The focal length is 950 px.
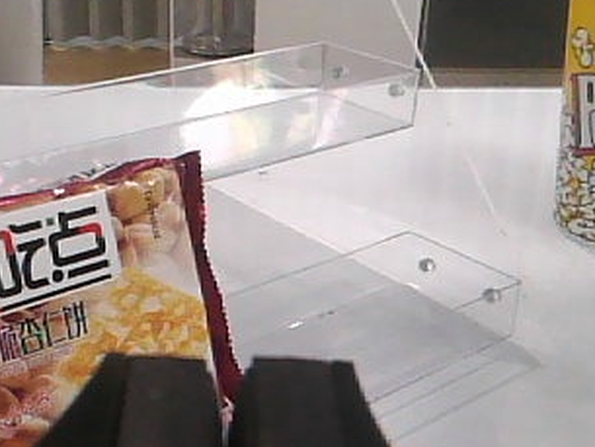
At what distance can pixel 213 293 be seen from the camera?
1.306 feet

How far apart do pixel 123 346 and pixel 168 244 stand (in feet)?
0.143

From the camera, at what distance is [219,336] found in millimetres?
399

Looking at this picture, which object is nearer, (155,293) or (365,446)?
(365,446)

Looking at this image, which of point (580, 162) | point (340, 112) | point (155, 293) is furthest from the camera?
point (580, 162)

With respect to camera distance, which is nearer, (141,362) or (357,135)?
(141,362)

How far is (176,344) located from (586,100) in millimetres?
327

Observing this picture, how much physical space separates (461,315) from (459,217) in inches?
5.33

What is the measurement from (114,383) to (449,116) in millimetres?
776

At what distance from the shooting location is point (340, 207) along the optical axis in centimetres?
66.6

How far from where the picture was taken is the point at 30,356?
1.110ft

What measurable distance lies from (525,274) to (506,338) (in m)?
0.080

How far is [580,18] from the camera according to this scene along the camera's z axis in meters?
0.581

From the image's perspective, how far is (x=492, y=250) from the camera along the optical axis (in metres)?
0.610

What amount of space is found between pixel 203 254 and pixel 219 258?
194 millimetres

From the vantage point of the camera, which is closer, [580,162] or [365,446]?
[365,446]

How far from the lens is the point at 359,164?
0.743 m

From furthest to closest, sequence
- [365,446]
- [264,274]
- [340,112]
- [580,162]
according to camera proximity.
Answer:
1. [580,162]
2. [264,274]
3. [340,112]
4. [365,446]

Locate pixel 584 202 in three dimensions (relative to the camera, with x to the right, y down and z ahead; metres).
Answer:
(0.179, -0.014, 0.615)

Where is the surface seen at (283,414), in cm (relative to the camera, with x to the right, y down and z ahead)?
(-0.1, 2.0, 10.2)

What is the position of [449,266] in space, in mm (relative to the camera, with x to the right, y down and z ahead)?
(91, 26, 586)

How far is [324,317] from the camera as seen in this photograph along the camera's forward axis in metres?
0.525

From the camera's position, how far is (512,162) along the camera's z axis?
0.758 m
